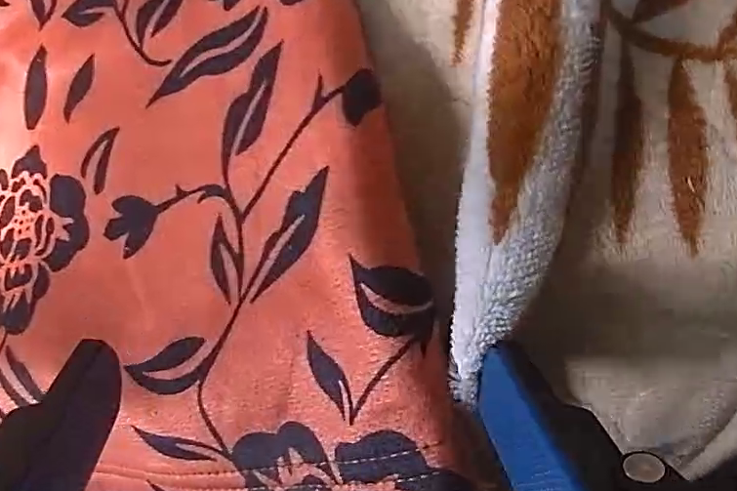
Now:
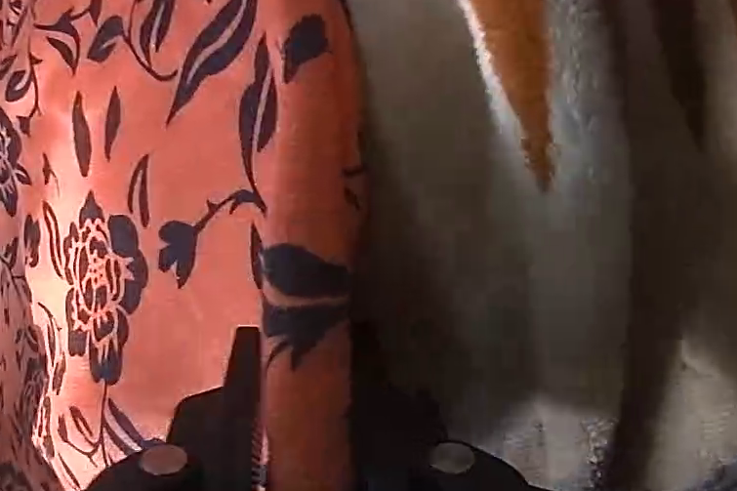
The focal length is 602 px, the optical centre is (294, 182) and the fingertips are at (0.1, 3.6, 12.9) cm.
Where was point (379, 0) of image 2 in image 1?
[397, 62]
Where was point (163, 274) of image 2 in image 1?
[108, 242]
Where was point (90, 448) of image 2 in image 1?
out of view
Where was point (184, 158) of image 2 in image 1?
[160, 142]
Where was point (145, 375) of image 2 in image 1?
[59, 332]
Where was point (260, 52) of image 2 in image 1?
[260, 68]
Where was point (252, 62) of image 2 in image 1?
[249, 75]
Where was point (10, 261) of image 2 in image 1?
out of view
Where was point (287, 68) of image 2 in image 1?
[312, 100]
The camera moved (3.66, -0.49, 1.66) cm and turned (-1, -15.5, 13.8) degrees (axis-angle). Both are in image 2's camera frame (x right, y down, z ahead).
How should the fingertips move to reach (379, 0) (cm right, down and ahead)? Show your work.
In image 1: (397, 62)
Lens distortion: small
Corrected for the turn = (397, 62) rotated by (1, 15.5, -13.8) degrees = (539, -3)
Shift in x = 539 - 379 = 160 px
Pixels from centre = 539 - 294 = 245 px
Depth = (focal length * move right - pixels from centre * move ahead) / shift = (602 * 3.66 - 245 * 1.66) / 160 = (2203.32 - 406.7) / 160 = 1796.62 / 160 = 11.2 cm
Right of the camera = (x - centre x) * depth / focal length = (379 - 294) * 11.2 / 602 = 1.6 cm
Down from the camera = (y - centre y) * depth / focal length = (0 - 182) * 11.2 / 602 = -3.4 cm
Offset = (right, down, depth) - fingertips = (1.6, -3.4, 11.2) - (0.1, 3.6, 12.9) = (1.5, -7.0, -1.7) cm
Is that point where the fingertips would close? no
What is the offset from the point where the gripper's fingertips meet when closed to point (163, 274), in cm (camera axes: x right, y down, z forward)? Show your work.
In image 1: (108, 242)
Lens distortion: small
Corrected for the turn = (108, 242) rotated by (1, 15.5, -13.8) degrees = (292, 251)
Shift in x = 292 - 163 = 129 px
Pixels from centre = 292 - 294 = -2 px
Depth = (focal length * move right - pixels from centre * move ahead) / shift = (602 * 3.66 - (-2) * 1.66) / 129 = (2203.32 - (-3.32)) / 129 = 2206.64 / 129 = 17.1 cm
Right of the camera = (x - centre x) * depth / focal length = (163 - 294) * 17.1 / 602 = -3.7 cm
Down from the camera = (y - centre y) * depth / focal length = (274 - 182) * 17.1 / 602 = 2.6 cm
Offset = (right, down, depth) - fingertips = (-3.7, 2.6, 17.1) - (0.1, 3.6, 12.9) = (-3.8, -1.0, 4.2) cm
Is that point where the fingertips would close? no
